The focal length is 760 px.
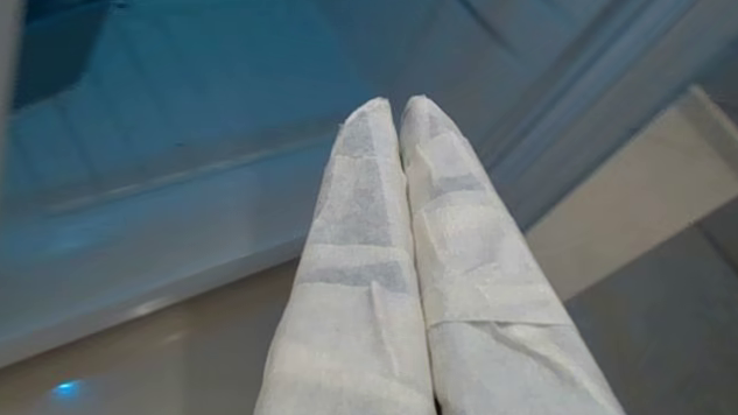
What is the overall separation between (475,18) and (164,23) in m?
0.217

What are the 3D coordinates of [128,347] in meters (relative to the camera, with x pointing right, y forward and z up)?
(-0.142, 0.445, -0.082)

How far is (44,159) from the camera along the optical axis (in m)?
0.430

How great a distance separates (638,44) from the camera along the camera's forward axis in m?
0.398

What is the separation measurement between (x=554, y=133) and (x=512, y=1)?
81 millimetres

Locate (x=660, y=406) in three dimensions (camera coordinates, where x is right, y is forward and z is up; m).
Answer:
(0.782, 2.102, -0.531)

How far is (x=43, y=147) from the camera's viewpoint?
1.419 feet

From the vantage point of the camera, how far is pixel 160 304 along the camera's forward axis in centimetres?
44.6

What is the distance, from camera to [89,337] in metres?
0.438

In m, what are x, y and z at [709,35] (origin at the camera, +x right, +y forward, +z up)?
(0.171, 0.383, 0.087)

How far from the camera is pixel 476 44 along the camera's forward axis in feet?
1.536

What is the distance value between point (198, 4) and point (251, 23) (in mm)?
41

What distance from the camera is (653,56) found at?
0.402m

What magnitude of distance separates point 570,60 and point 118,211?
0.884 ft

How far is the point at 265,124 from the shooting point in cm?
51.5

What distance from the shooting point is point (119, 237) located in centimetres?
42.4

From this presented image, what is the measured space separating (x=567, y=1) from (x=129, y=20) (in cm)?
28.9
